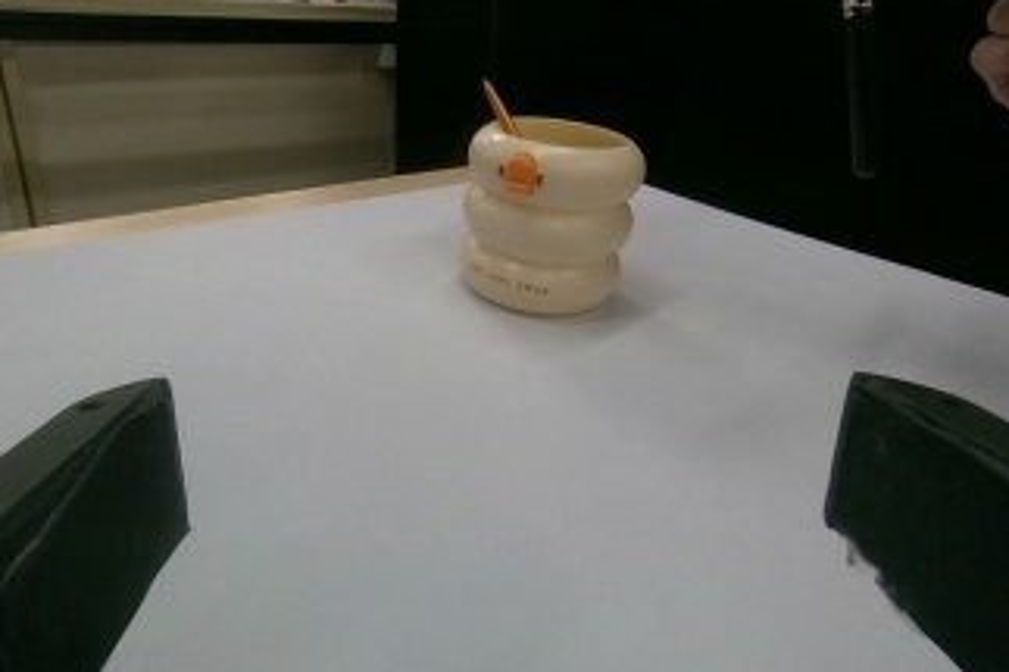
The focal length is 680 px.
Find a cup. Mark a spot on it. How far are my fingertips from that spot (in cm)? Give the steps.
Where the fingertips would meet: at (495, 402), depth: about 11.4 cm
Cup: at (554, 176), depth: about 35.7 cm
Ahead = object depth - fingertip depth = 35.7 - 11.4 = 24.3 cm
Right of the fingertips: about 5.2 cm
Down from the fingertips: about -10.3 cm
Distance = sqrt(ahead^2 + right^2 + down^2) = sqrt(24.3^2 + 5.2^2 + (-10.3)^2) = 26.9 cm
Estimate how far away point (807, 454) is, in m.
0.306
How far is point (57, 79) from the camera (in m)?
1.354
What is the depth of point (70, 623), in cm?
6.6
